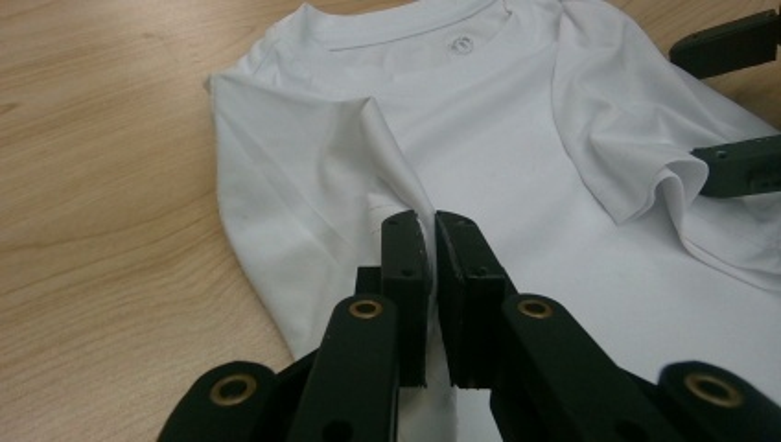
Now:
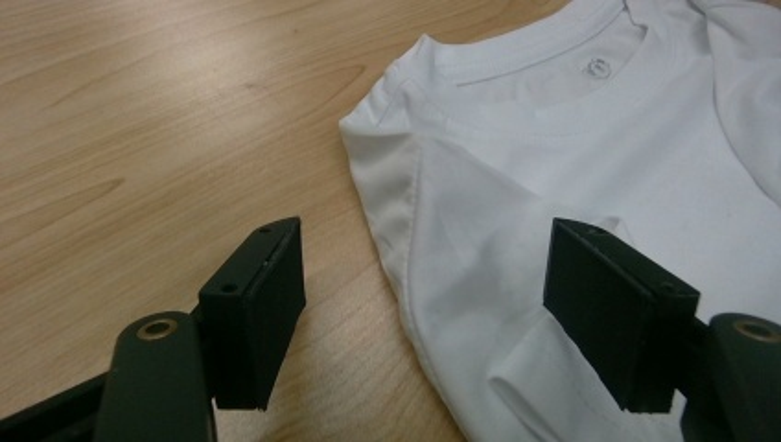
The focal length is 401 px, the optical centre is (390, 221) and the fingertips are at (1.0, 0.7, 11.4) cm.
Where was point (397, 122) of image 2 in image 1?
[269, 75]
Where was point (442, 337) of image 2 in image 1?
[247, 234]
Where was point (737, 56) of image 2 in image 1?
[576, 43]
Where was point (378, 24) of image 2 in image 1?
out of view
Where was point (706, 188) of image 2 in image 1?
[521, 147]
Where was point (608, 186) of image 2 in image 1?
[438, 139]
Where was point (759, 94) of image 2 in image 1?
[577, 76]
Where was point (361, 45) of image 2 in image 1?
[256, 8]
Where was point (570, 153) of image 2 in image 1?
[414, 111]
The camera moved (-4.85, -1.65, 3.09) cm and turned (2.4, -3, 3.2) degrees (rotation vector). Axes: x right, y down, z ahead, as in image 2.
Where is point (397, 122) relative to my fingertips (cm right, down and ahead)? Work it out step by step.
In image 1: (269, 75)
Lens distortion: small
Without the rotation = (269, 75) rotated by (-2.4, 3, -3.2) degrees = (286, 102)
Disparity in x = 286 - 397 = -111 px
Pixels from centre = 286 - 390 = -104 px
Depth = (focal length · move right - pixels from centre · move ahead) / disparity = (401 · (-4.85) - (-104) · 3.09) / (-111) = (-1944.85 - (-321.36)) / (-111) = -1623.49 / (-111) = 14.6 cm
Right of the camera = (x - centre x) · depth / focal length = (397 - 390) · 14.6 / 401 = 0.3 cm
Down from the camera = (y - centre y) · depth / focal length = (122 - 221) · 14.6 / 401 = -3.6 cm
From the fingertips = (right, down, depth) - fingertips = (0.3, -3.6, 14.6) - (1.0, 0.7, 11.4) = (-0.7, -4.3, 3.2) cm
If I closed now, would that point be between the fingertips? no
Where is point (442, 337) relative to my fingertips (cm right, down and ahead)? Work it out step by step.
In image 1: (247, 234)
Lens distortion: small
Without the rotation = (247, 234) rotated by (-2.4, 3, -3.2) degrees = (271, 258)
Disparity in x = 271 - 442 = -171 px
Pixels from centre = 271 - 390 = -119 px
Depth = (focal length · move right - pixels from centre · move ahead) / disparity = (401 · (-4.85) - (-119) · 3.09) / (-171) = (-1944.85 - (-367.71)) / (-171) = -1577.14 / (-171) = 9.2 cm
Right of the camera = (x - centre x) · depth / focal length = (442 - 390) · 9.2 / 401 = 1.2 cm
Down from the camera = (y - centre y) · depth / focal length = (337 - 221) · 9.2 / 401 = 2.7 cm
From the fingertips = (right, down, depth) - fingertips = (1.2, 2.7, 9.2) - (1.0, 0.7, 11.4) = (0.2, 2.0, -2.2) cm
If I closed now, would that point be between the fingertips? maybe
